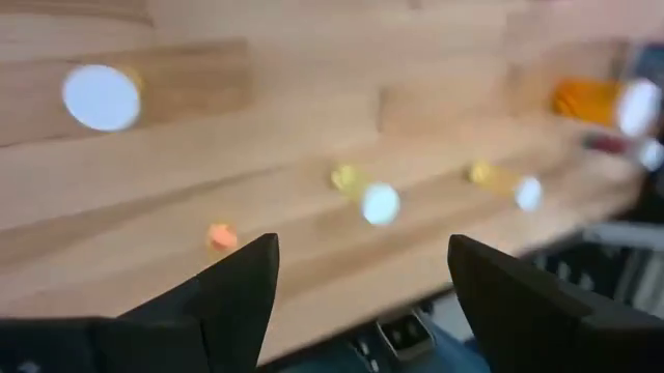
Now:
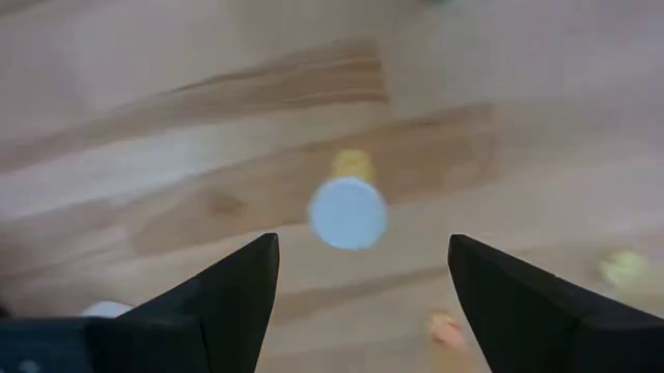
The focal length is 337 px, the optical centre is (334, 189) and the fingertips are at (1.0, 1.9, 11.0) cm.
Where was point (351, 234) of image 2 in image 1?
[104, 114]
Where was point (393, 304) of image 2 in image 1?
[174, 217]
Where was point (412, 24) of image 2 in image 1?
out of view
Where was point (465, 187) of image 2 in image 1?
[227, 110]
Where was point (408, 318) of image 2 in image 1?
[189, 231]
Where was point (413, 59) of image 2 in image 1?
out of view
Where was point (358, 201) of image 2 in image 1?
[114, 83]
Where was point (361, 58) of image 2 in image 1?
out of view
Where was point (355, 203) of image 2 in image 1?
[111, 85]
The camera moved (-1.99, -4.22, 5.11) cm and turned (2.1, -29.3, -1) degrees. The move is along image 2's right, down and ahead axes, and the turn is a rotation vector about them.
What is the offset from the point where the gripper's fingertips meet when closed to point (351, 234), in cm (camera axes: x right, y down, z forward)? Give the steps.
Same point in image 1: (104, 114)
Lens distortion: small
Without the rotation = (104, 114) rotated by (-2.1, 29.3, 1) degrees = (306, 137)
Disparity in y = 137 - 234 = -97 px
Pixels from centre = 137 - 189 = -52 px
Depth = (focal length * move down - pixels from centre * move ahead) / disparity = (337 * (-4.22) - (-52) * 5.11) / (-97) = (-1422.14 - (-265.72)) / (-97) = -1156.42 / (-97) = 11.9 cm
Right of the camera = (x - centre x) * depth / focal length = (351 - 334) * 11.9 / 337 = 0.6 cm
Down from the camera = (y - centre y) * depth / focal length = (234 - 189) * 11.9 / 337 = 1.6 cm
Offset = (right, down, depth) - fingertips = (0.6, 1.6, 11.9) - (1.0, 1.9, 11.0) = (-0.4, -0.3, 0.9) cm
Between the fingers? maybe
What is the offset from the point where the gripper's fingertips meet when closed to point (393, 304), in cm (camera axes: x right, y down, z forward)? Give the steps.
Same point in image 1: (174, 217)
Lens distortion: small
Without the rotation = (174, 217) rotated by (-2.1, 29.3, 1) degrees = (356, 225)
Disparity in y = 225 - 304 = -79 px
Pixels from centre = 225 - 189 = 36 px
Depth = (focal length * move down - pixels from centre * move ahead) / disparity = (337 * (-4.22) - 36 * 5.11) / (-79) = (-1422.14 - 183.96) / (-79) = -1606.1 / (-79) = 20.3 cm
Right of the camera = (x - centre x) * depth / focal length = (393 - 334) * 20.3 / 337 = 3.6 cm
Down from the camera = (y - centre y) * depth / focal length = (304 - 189) * 20.3 / 337 = 6.9 cm
Offset = (right, down, depth) - fingertips = (3.6, 6.9, 20.3) - (1.0, 1.9, 11.0) = (2.6, 5.0, 9.3) cm
Between the fingers? no
